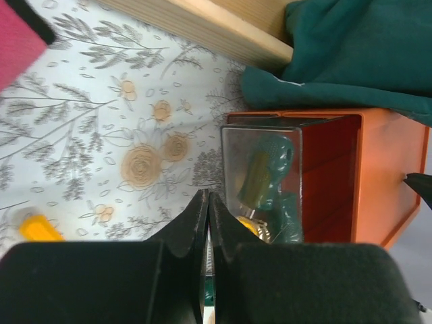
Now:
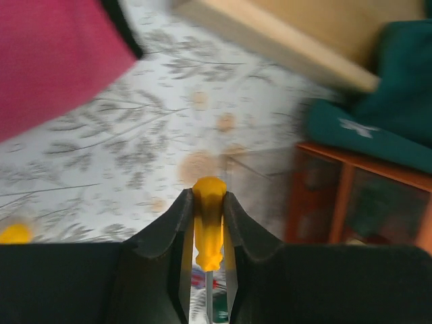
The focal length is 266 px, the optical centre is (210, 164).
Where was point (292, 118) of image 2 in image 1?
[226, 99]
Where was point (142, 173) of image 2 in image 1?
[79, 180]
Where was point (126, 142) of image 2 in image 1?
[53, 145]
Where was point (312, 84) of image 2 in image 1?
[237, 64]
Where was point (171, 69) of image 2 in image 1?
[89, 58]
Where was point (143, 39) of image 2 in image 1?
[50, 25]
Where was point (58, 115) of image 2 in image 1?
out of view
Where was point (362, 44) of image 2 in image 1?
[271, 24]
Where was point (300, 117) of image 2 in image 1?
[232, 98]
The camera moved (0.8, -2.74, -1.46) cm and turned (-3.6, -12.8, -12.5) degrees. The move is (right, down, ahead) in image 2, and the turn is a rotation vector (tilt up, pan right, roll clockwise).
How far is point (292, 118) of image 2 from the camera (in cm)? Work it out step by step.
In image 1: (226, 99)
Lens distortion: small
Without the rotation = (226, 99) rotated by (3.6, 12.8, 12.5) degrees = (305, 90)
Disparity in y = 90 - 118 = -28 px
Pixels from centre = 90 - 164 = -74 px
Depth = (focal length * move down - pixels from centre * move ahead) / disparity = (266 * (-2.74) - (-74) * (-1.46)) / (-28) = (-728.84 - 108.04) / (-28) = -836.88 / (-28) = 29.9 cm
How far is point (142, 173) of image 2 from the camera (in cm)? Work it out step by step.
In image 1: (79, 180)
Lens distortion: small
Without the rotation = (79, 180) rotated by (3.6, 12.8, 12.5) degrees = (147, 142)
Disparity in y = 142 - 173 = -31 px
Pixels from centre = 142 - 164 = -22 px
Depth = (focal length * move down - pixels from centre * move ahead) / disparity = (266 * (-2.74) - (-22) * (-1.46)) / (-31) = (-728.84 - 32.12) / (-31) = -760.96 / (-31) = 24.5 cm
